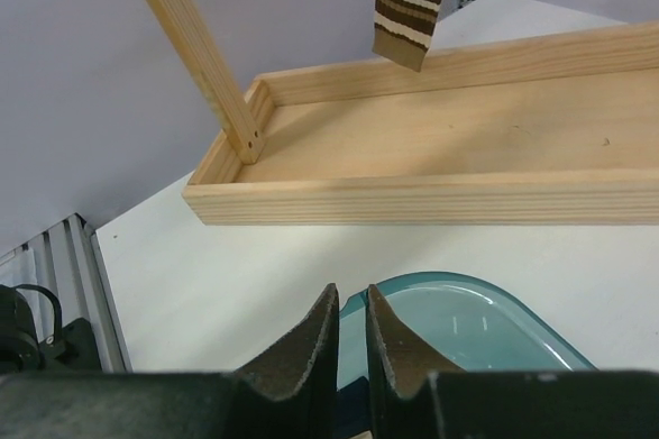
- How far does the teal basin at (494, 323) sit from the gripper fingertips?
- About 153 mm
